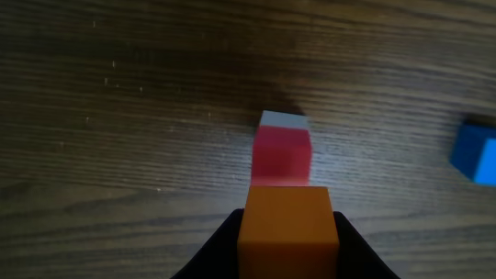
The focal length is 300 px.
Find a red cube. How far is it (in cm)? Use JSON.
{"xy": [282, 153], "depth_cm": 12.8}
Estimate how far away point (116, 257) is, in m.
0.203
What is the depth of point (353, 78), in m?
0.169
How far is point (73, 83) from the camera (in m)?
0.171
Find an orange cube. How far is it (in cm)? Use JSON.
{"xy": [287, 218], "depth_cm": 8.7}
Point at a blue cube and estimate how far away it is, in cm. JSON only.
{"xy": [493, 158], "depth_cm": 15.4}
